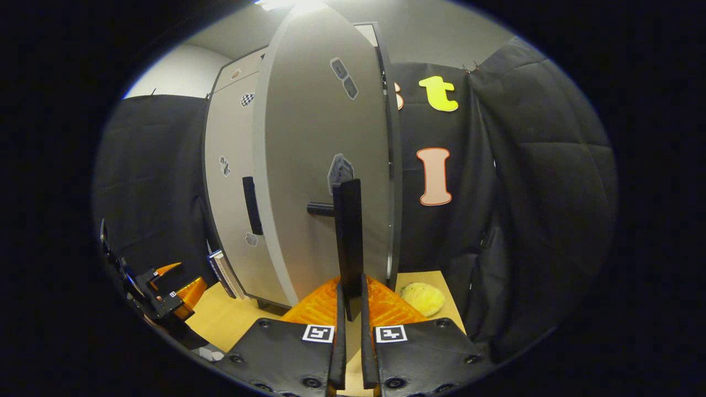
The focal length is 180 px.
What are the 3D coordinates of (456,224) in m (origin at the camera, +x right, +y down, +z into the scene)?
(0.543, 0.131, 0.821)

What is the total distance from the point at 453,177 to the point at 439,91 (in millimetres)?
555

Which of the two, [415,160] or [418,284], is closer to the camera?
[418,284]

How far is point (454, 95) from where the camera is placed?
0.693 m

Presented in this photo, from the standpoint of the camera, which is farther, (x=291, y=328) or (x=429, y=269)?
(x=429, y=269)

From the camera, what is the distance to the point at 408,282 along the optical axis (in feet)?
2.445

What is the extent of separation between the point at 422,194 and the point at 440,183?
4.55 inches

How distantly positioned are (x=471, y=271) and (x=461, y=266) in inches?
3.29

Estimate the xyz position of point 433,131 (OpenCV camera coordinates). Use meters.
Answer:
(0.398, -0.409, 0.766)

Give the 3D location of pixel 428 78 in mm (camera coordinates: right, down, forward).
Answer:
(423, -805, 702)

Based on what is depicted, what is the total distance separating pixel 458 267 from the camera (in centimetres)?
83.4

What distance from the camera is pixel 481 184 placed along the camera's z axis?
29.47 inches

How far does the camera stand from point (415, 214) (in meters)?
0.858

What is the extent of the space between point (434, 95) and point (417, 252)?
986 mm

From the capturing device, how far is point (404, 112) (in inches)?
30.50

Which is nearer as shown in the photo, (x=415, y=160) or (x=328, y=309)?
(x=328, y=309)

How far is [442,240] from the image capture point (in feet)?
2.789

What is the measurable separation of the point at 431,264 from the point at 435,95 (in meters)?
1.067

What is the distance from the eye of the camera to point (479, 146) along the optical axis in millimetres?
718

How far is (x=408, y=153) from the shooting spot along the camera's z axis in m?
0.811

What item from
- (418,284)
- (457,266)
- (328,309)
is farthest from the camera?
(457,266)

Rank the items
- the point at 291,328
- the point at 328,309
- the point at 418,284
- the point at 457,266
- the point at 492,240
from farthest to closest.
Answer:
1. the point at 457,266
2. the point at 492,240
3. the point at 418,284
4. the point at 328,309
5. the point at 291,328

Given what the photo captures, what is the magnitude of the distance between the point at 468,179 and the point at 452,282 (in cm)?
68.2
